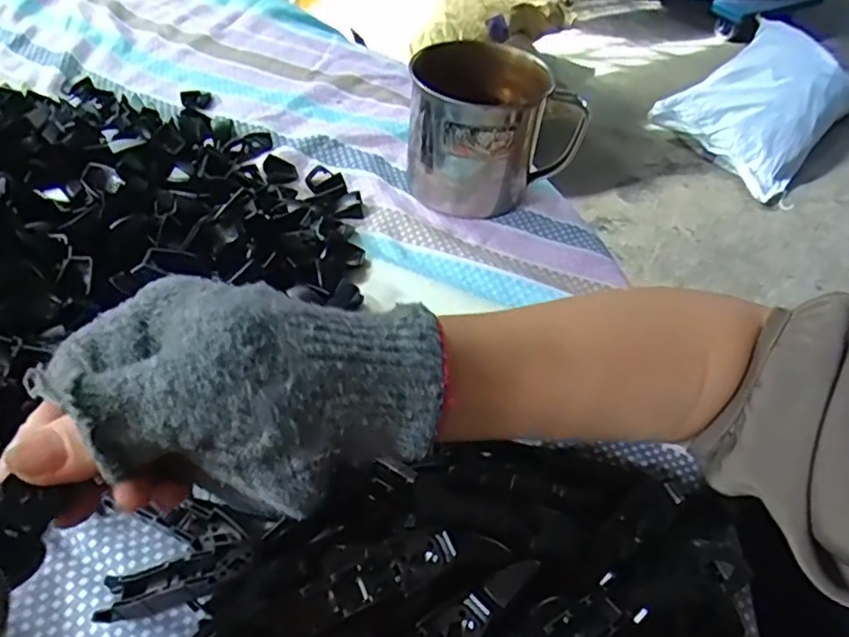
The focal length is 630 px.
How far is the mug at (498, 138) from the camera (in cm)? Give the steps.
Endpoints: (409, 125), (587, 125)
True size ≈ 12.3 cm
Size in the image = 587 - 409 = 178 px
Distance = focal length * true size / size in the image = 630 * 12.3 / 178 = 43.5 cm
